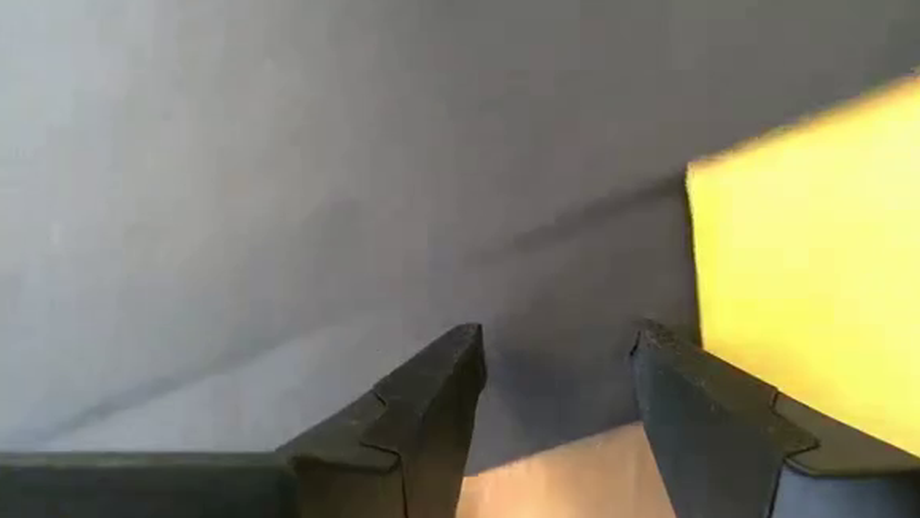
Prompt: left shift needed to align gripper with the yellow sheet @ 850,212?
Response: nope

